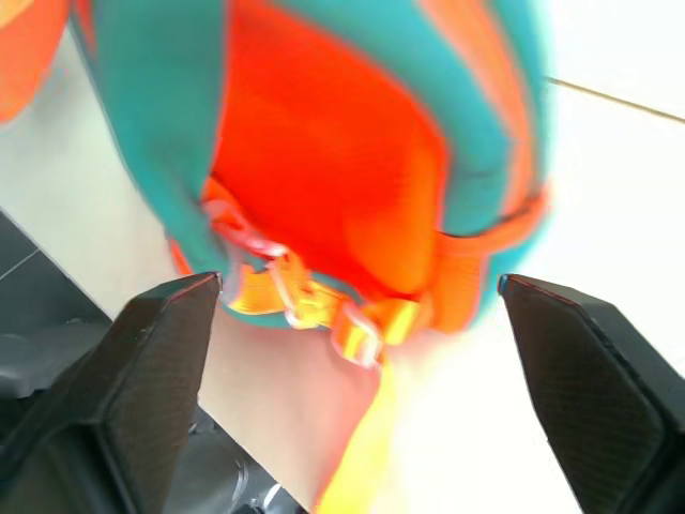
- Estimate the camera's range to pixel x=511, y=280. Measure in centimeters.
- 10.0 cm
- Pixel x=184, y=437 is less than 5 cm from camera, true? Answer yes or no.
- no
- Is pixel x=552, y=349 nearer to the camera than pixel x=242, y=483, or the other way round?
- pixel x=552, y=349
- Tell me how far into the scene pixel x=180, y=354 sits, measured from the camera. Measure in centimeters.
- 7.8 cm
